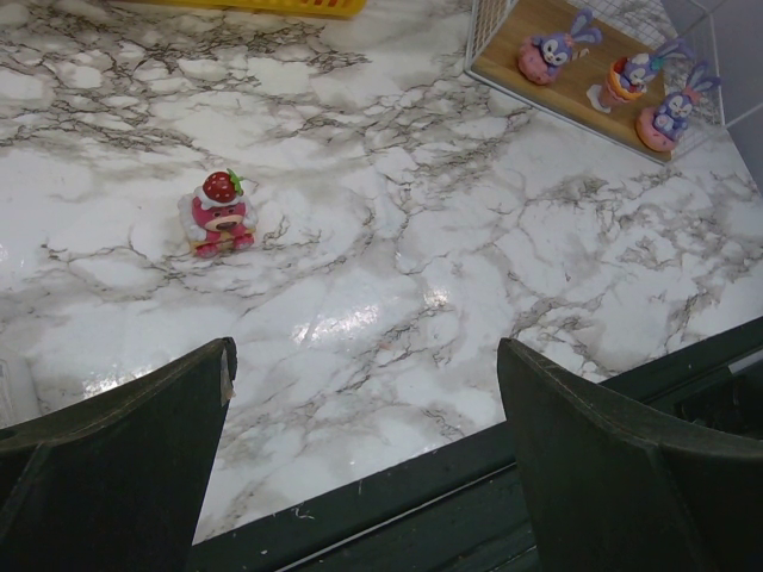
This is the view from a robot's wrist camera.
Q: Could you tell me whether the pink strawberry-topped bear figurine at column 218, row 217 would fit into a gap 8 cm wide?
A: Yes.
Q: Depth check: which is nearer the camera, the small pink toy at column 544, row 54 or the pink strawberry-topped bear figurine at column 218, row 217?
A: pink strawberry-topped bear figurine
